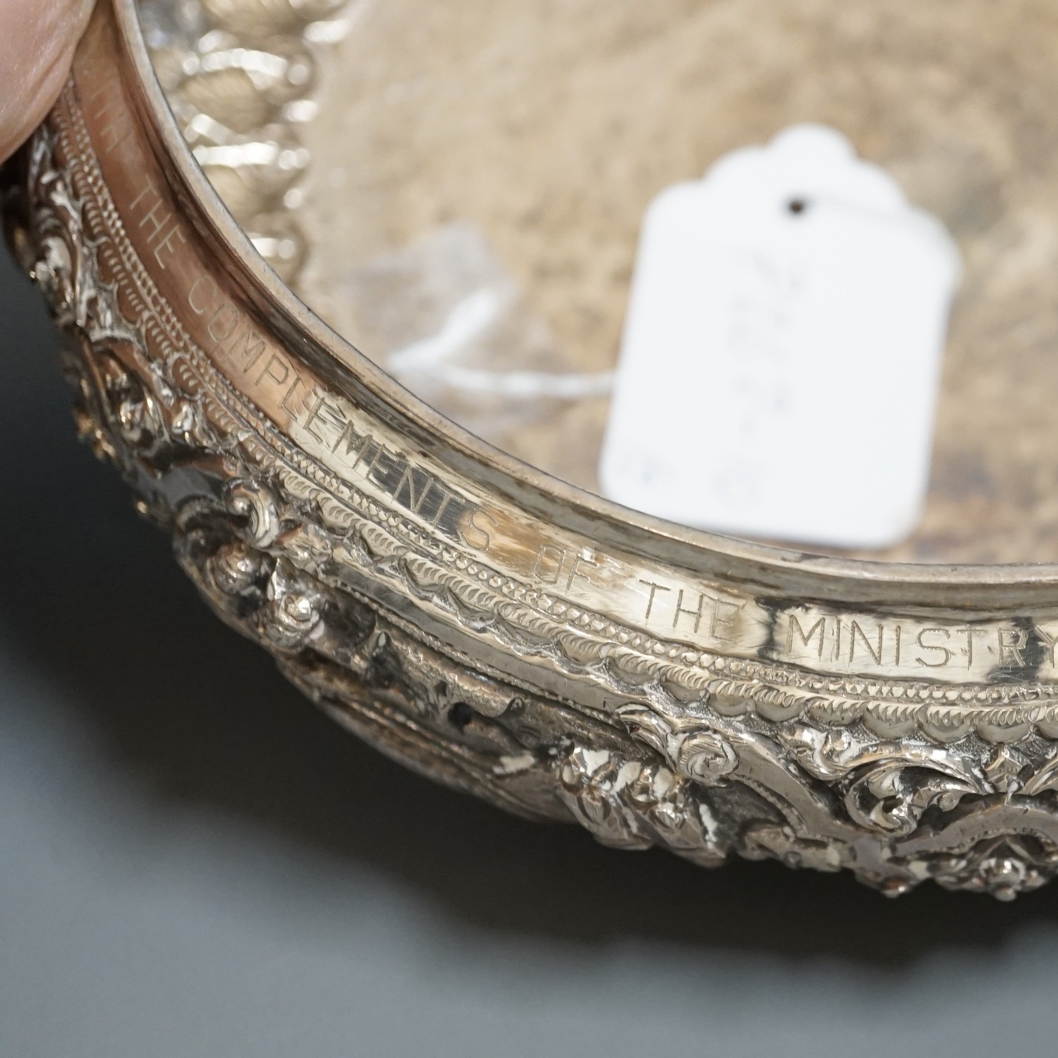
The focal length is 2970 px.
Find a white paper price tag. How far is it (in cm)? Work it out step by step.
Pixel: (783, 348)
Edge pixels: (748, 534), (821, 127)
Size in pixels = √((821 - 748)² + (534 - 127)²) = 413 px
Actual size ≈ 4.5 cm
Depth = focal length × actual size / size in pixels = 2970 × 4.5 / 413 = 32.4 cm
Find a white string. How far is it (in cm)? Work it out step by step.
Pixel: (486, 382)
Edge pixels: (398, 348), (610, 389)
Size in pixels = √((610 - 398)² + (389 - 348)²) = 216 px
Actual size ≈ 2.3 cm
Depth = focal length × actual size / size in pixels = 2970 × 2.3 / 216 = 31.6 cm
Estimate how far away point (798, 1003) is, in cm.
27.8
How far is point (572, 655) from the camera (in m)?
0.237
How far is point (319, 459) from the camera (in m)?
0.240
